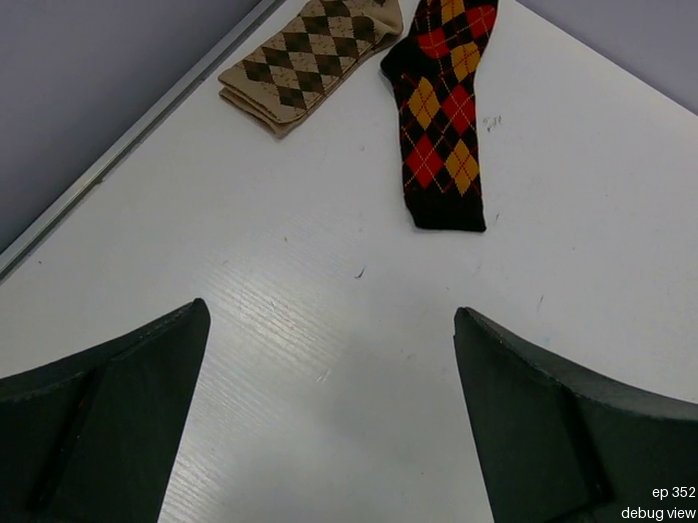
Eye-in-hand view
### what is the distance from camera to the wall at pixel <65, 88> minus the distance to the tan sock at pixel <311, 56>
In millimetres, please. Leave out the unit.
-87

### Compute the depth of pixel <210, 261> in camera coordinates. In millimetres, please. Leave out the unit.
347

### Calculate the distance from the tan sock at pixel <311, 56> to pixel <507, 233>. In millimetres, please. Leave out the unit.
253

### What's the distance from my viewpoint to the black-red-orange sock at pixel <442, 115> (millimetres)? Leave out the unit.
413

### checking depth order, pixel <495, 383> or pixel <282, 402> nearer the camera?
pixel <495, 383>

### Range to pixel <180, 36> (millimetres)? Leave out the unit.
397

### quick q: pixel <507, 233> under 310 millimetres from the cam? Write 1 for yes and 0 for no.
0

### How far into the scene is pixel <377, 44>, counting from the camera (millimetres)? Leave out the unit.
431

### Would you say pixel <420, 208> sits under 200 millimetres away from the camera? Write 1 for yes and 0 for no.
0

